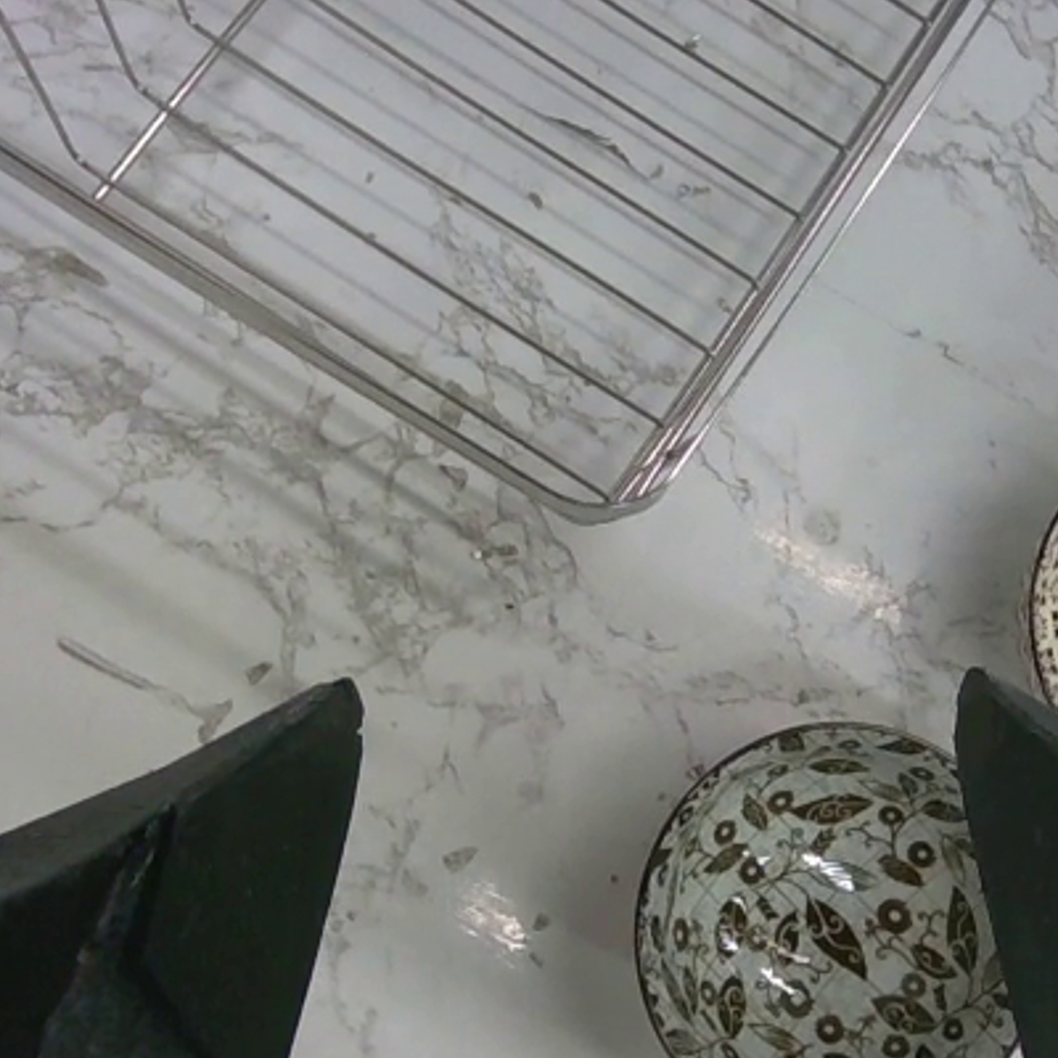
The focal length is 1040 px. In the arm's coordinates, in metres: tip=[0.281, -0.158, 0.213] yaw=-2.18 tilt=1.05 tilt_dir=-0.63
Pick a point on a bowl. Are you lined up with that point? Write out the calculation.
Bowl: at (823, 990)
Where the gripper would land if lowered vertically: (641, 726)
Error right in the image ≈ 0.058 m
Error up in the image ≈ -0.084 m
Image right, in the arm's axes = (cos(yaw), sin(yaw)) = (cos(-2.18), sin(-2.18)) = (-0.572, -0.820)
Image up, in the arm's axes = (-sin(yaw), cos(yaw)) = (0.820, -0.572)
Move = error right · image right + error up · image up = 0.058 · (-0.572, -0.820) + (-0.084) · (0.820, -0.572) = (-0.102, 0.000) m
Target = tip + move = (0.281, -0.158) + (-0.102, 0.000) = (0.179, -0.158) m
Distance to move = √((-0.102)² + 0.000²) = 0.102 m
Lined up (within 0.02 m)? 0.102 ≥ 0.02, so no
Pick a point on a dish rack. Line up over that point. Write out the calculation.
Dish rack: at (525, 181)
Where the gripper would land if lowered vertically: (641, 726)
Error right in the image ≈ -0.042 m
Error up in the image ≈ 0.194 m
Image right, in the arm's axes = (cos(yaw), sin(yaw)) = (cos(-2.18), sin(-2.18)) = (-0.572, -0.820)
Image up, in the arm's axes = (-sin(yaw), cos(yaw)) = (0.820, -0.572)
Move = error right · image right + error up · image up = -0.042 · (-0.572, -0.820) + 0.194 · (0.820, -0.572) = (0.183, -0.077) m
Target = tip + move = (0.281, -0.158) + (0.183, -0.077) = (0.464, -0.235) m
Distance to move = √(0.183² + (-0.077)²) = 0.199 m
Lined up to begin with (within 0.02 m)? 0.199 ≥ 0.02, so no
